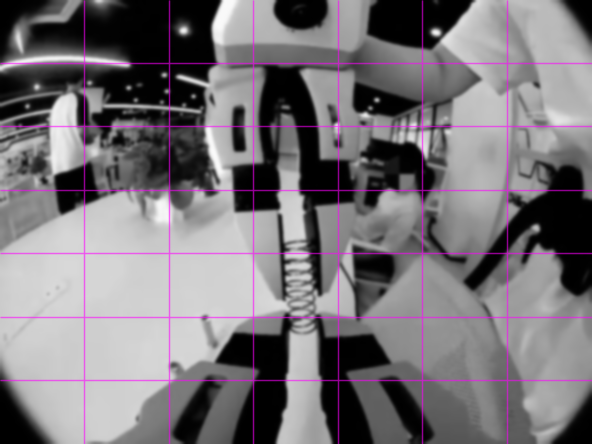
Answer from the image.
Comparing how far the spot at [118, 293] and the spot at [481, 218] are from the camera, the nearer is the spot at [118, 293].
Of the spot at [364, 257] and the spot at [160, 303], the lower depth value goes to the spot at [160, 303].
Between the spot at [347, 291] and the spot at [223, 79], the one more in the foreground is the spot at [223, 79].
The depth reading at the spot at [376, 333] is 276 millimeters.
